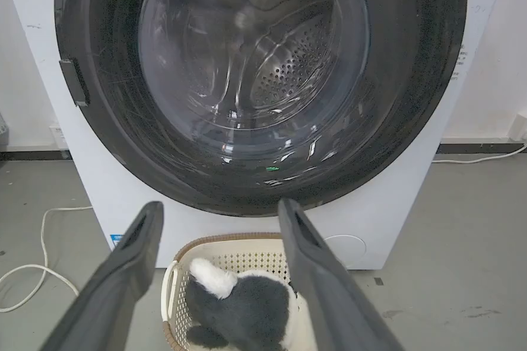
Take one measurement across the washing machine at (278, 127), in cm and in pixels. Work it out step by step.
Actual span: about 59.5 cm
Edges: (61, 127), (445, 127)
Span in pixels = 445 - 61 = 384 px
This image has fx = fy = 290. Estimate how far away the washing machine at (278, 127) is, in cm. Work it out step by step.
Depth = focal length * actual span / span in pixels = 290 * 59.5 / 384 = 44.9 cm
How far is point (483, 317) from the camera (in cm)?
57.8
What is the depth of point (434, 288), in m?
0.638
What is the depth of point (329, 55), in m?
0.413
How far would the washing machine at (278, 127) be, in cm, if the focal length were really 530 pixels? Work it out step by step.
Depth = focal length * actual span / span in pixels = 530 * 59.5 / 384 = 82.1 cm
